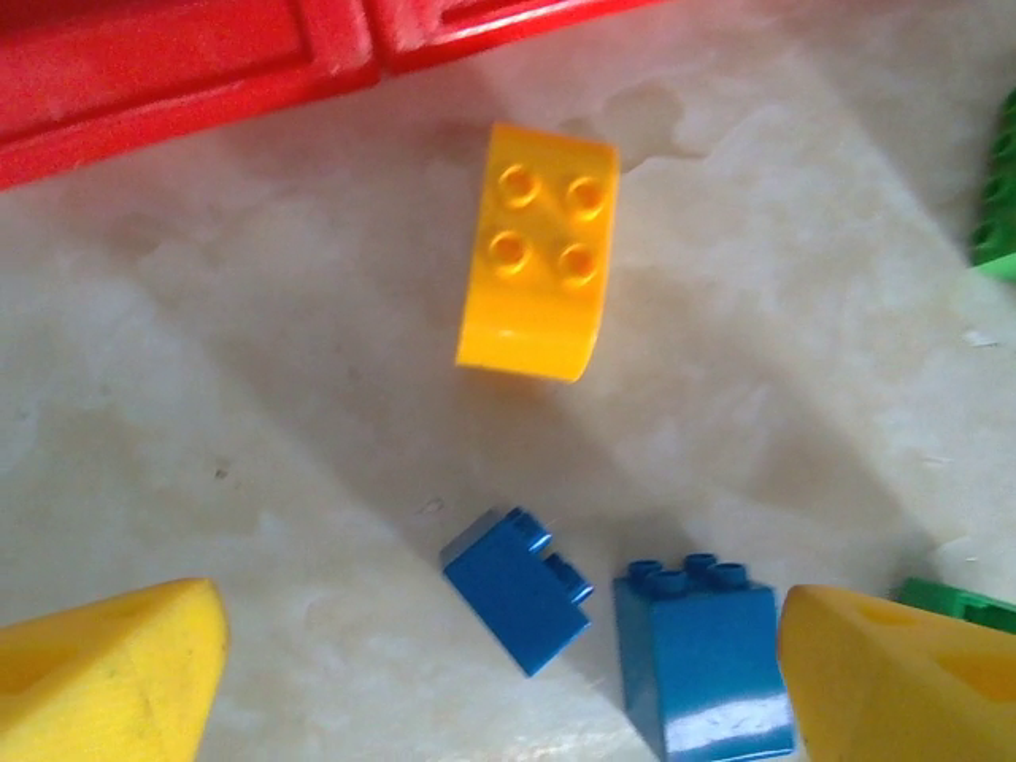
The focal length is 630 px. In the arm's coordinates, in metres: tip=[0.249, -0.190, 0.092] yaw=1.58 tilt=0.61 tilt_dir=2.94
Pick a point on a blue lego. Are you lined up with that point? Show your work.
Blue lego: pixel (524, 594)
Going straight down, the gripper lands at: (469, 566)
Gap right in the image ≈ 0.012 m
Gap up in the image ≈ -0.007 m
Image right, in the arm's axes = (cos(yaw), sin(yaw)) = (cos(1.58), sin(1.58)) = (-0.009, 1.000)
Image up, in the arm's axes = (-sin(yaw), cos(yaw)) = (-1.000, -0.009)
Move = gap right × image right + gap up × image up = 0.012 × (-0.009, 1.000) + (-0.007) × (-1.000, -0.009) = (0.007, 0.012) m
Goal = tip + move = (0.249, -0.190) + (0.007, 0.012) = (0.256, -0.178) m
Distance to move = √(0.007² + 0.012²) = 0.014 m
Lined up (within 0.02 m)? 0.014 < 0.02, so yes
